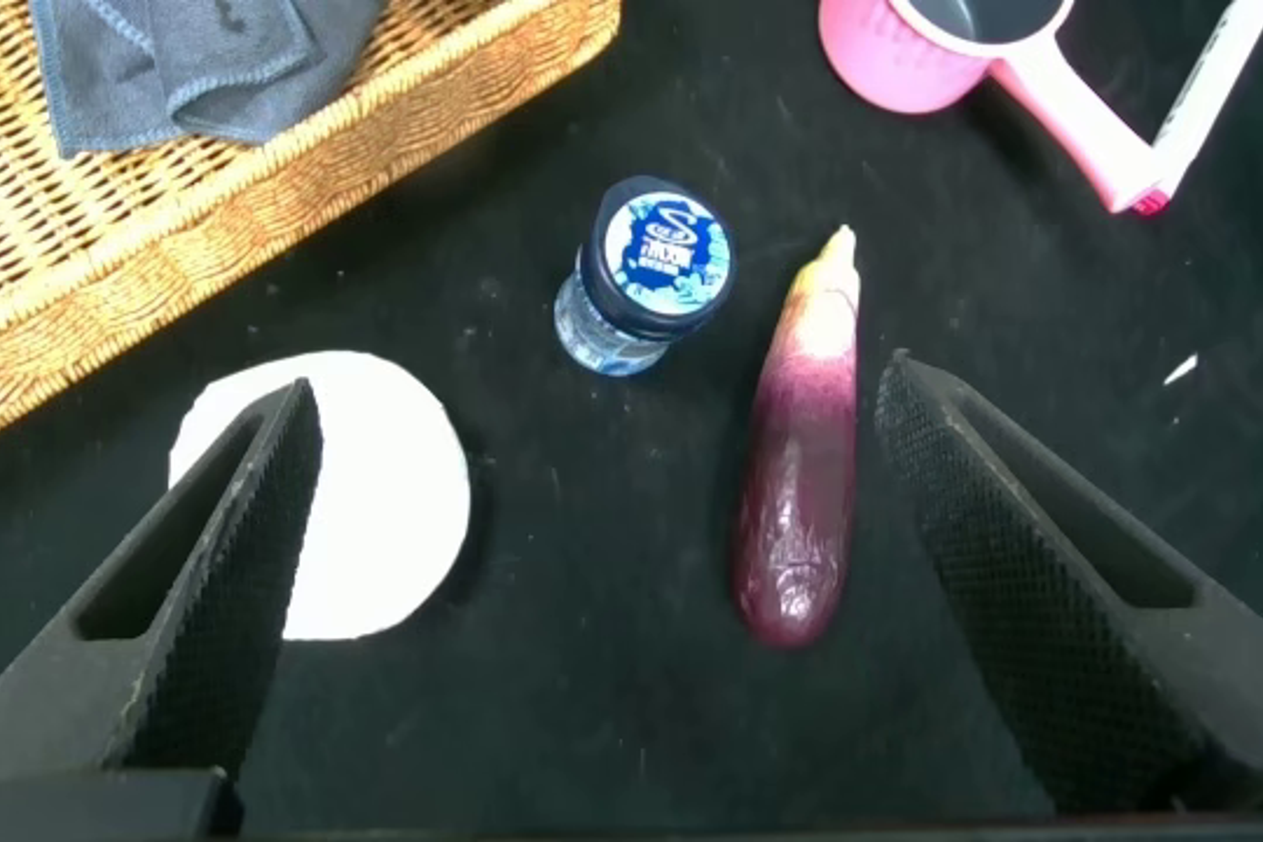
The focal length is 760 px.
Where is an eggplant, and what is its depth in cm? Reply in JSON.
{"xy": [798, 478], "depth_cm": 26.8}
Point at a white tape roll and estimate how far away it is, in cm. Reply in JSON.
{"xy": [354, 489], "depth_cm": 26.8}
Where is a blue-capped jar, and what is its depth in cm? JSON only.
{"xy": [649, 277], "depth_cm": 22.8}
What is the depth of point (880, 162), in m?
0.331
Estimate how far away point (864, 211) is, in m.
0.327
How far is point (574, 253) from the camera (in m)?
0.310
